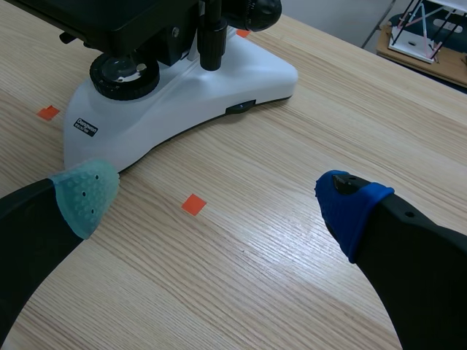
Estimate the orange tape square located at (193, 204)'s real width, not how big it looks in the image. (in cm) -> Around 1.9 centimeters.
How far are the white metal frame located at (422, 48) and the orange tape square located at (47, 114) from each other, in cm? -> Around 117.6 centimeters.
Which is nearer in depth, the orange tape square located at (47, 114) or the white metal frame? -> The orange tape square.
